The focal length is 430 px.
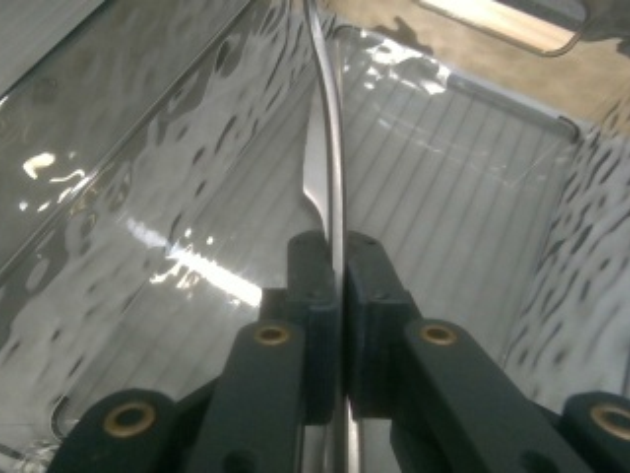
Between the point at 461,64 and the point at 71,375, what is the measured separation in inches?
9.76

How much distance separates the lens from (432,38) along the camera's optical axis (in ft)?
0.79

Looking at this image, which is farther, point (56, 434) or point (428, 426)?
point (56, 434)

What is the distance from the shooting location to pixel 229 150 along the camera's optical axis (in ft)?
0.64

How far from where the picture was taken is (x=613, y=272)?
14.0 centimetres

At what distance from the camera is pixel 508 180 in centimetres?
22.3

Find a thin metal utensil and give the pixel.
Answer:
(329, 129)

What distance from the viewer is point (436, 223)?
209 mm

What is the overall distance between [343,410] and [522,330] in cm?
12.8

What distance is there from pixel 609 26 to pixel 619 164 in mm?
70

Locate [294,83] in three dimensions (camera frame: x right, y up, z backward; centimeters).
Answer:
(-1.1, 8.2, -23.0)

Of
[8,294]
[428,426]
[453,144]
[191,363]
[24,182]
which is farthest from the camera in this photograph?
[453,144]

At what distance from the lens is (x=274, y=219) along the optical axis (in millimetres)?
202

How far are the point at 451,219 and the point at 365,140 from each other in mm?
59

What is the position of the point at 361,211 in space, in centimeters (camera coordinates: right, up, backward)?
(2.2, 1.2, -20.8)

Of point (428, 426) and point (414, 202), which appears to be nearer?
point (428, 426)

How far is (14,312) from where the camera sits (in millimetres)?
118

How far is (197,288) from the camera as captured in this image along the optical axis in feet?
0.61
